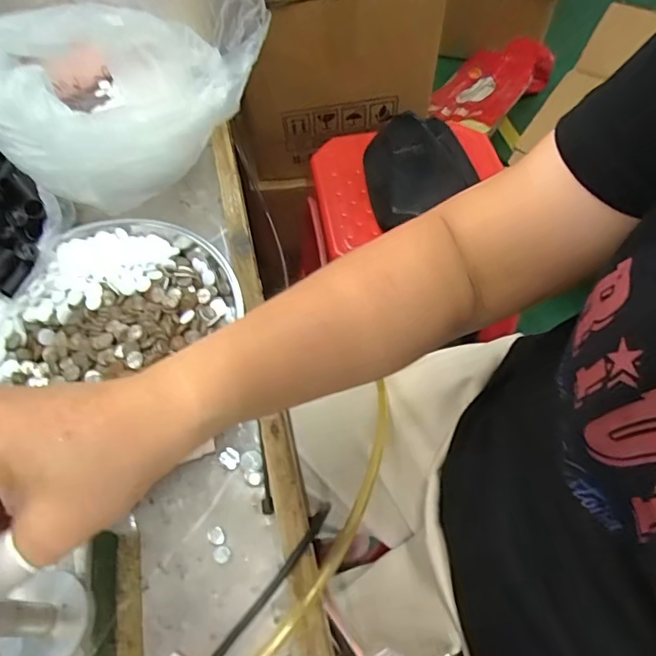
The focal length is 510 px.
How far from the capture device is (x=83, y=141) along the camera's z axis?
41.3cm

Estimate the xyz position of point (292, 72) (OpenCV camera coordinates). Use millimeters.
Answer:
(-55, -386, 762)

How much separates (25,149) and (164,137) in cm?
11.5

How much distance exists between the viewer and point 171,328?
0.388 metres

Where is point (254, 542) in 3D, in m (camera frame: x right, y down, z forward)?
(-0.051, 0.147, 0.349)

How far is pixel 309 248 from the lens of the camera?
106.7 cm

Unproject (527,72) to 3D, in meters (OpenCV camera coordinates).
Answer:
(0.540, -0.697, 1.408)

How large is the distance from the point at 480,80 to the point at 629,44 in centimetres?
38.6

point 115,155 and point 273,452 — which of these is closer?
point 273,452

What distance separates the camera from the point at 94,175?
1.441 feet

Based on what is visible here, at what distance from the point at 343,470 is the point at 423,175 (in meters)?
0.425

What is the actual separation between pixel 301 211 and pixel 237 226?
1.827ft

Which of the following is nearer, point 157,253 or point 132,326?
point 132,326

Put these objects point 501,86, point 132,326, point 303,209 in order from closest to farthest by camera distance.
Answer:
point 132,326
point 303,209
point 501,86

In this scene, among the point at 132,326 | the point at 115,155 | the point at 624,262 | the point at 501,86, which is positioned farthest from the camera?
the point at 501,86

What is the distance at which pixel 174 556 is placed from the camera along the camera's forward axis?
0.345 meters

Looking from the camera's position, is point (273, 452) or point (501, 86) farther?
point (501, 86)

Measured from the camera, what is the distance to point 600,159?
0.246 metres

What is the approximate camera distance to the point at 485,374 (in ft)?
1.471

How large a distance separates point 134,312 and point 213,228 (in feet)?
0.427

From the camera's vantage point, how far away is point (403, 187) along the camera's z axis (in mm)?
707

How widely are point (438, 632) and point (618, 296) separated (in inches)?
11.31

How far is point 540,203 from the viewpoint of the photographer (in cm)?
27.6
